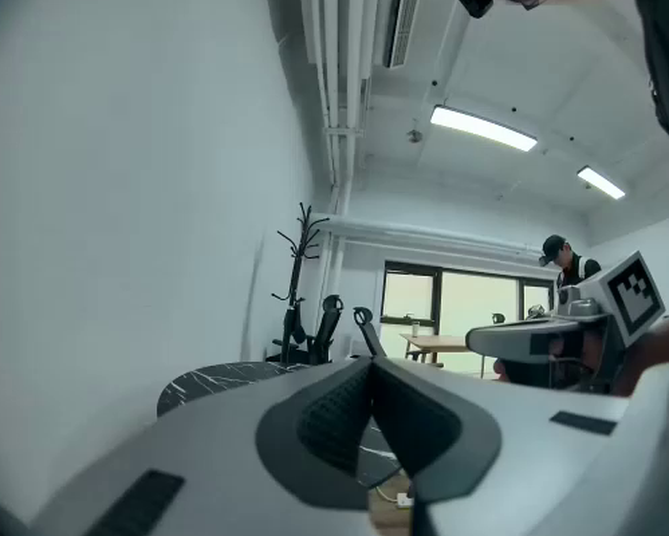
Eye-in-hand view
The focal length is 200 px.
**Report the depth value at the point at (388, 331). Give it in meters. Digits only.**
2.76

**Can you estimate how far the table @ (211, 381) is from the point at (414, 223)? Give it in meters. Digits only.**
2.71

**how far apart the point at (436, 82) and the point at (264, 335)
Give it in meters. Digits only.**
3.14

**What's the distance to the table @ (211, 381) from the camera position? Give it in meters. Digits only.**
0.62

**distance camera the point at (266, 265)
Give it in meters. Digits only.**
1.69

